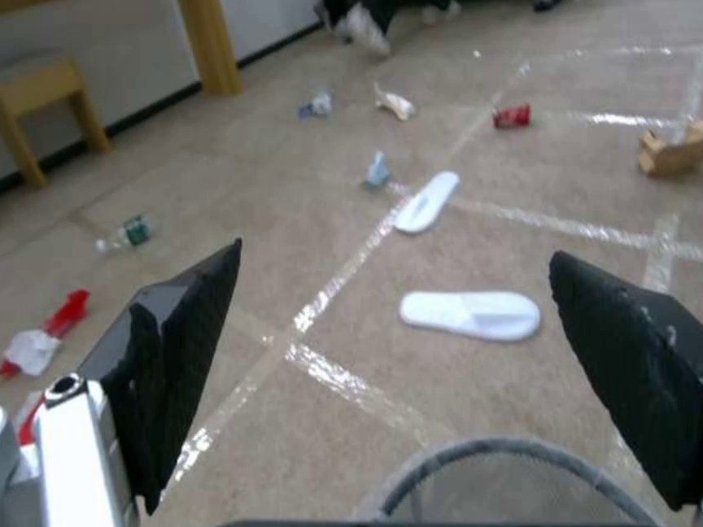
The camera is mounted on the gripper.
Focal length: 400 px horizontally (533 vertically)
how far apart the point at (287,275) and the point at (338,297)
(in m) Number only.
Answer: 0.172
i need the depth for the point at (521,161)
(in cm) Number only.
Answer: 118.0
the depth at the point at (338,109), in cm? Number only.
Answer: 186.9
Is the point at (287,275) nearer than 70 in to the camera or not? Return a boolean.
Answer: true
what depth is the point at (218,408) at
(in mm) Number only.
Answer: 782
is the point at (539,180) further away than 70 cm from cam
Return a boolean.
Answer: true
